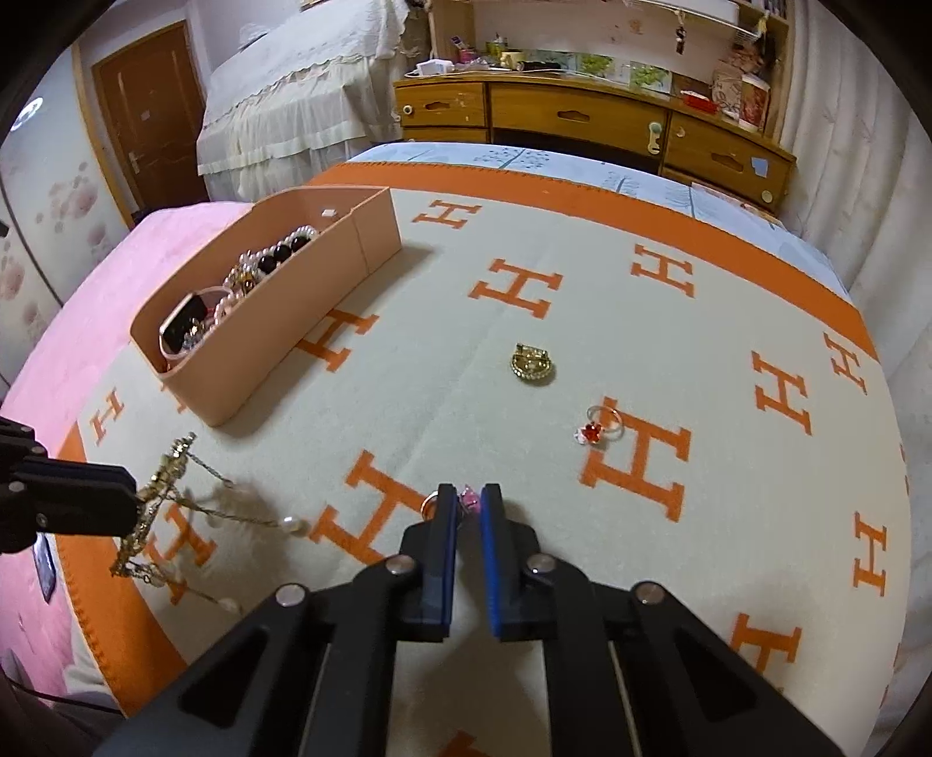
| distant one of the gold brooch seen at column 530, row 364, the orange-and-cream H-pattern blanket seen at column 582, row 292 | the orange-and-cream H-pattern blanket |
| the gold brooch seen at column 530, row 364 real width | 0.021 metres |
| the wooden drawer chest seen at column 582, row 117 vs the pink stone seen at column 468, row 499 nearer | the pink stone |
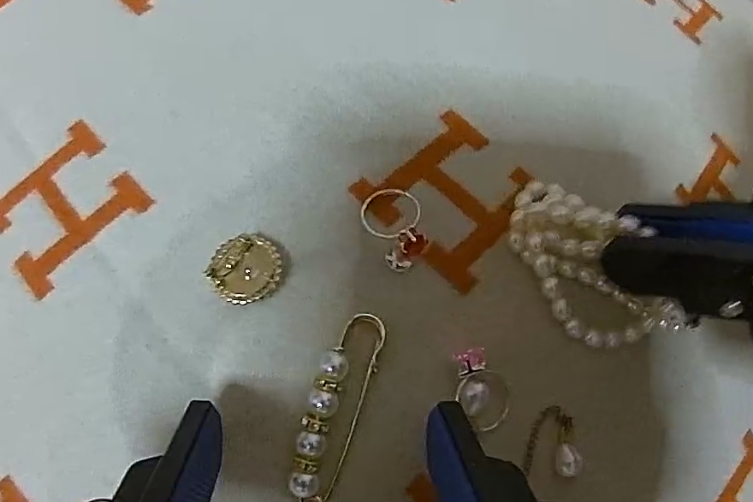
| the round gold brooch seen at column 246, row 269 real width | 0.021 metres |
